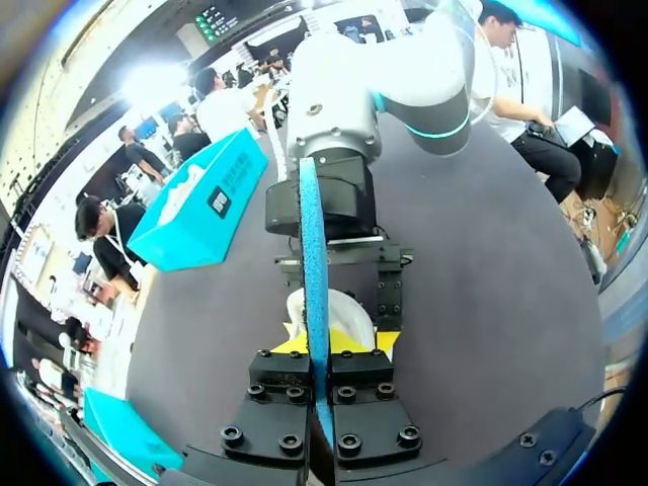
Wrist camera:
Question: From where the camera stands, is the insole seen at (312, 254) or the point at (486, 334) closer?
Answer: The insole seen at (312, 254)

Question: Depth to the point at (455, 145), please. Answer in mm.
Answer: 219 millimeters

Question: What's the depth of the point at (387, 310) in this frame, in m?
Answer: 0.17 meters

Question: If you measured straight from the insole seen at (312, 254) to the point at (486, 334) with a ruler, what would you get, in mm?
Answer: 222 millimeters

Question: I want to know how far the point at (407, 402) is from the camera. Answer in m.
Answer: 0.16 meters

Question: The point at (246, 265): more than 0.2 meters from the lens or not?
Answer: Yes

